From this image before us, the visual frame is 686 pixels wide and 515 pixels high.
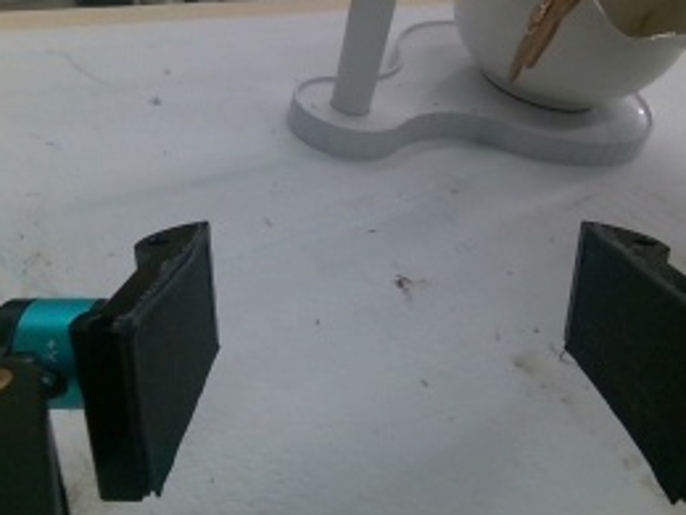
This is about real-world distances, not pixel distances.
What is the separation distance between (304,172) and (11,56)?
0.544 ft

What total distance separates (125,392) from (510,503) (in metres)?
0.122

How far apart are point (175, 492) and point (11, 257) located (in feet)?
0.330

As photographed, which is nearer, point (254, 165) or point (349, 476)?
point (349, 476)

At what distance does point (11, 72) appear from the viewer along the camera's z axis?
27.7 centimetres

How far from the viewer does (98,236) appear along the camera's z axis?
204mm

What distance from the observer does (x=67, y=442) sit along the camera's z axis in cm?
13.7

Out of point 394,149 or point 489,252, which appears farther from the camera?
point 394,149

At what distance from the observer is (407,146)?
29.7 cm

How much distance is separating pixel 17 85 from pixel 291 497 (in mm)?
234

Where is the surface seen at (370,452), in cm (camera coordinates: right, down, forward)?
(0.8, 5.5, 16.0)

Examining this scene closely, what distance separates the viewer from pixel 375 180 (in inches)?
10.50

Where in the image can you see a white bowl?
[560, 30]

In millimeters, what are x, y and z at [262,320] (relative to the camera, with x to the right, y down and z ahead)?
(-27, 21, 189)

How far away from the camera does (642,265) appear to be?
88 millimetres

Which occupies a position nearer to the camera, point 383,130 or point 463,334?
point 463,334

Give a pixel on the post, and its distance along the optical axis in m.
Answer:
(373, 19), 0.256 m

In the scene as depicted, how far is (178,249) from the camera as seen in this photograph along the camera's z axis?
0.093 metres

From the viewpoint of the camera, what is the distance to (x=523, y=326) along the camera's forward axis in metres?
0.212
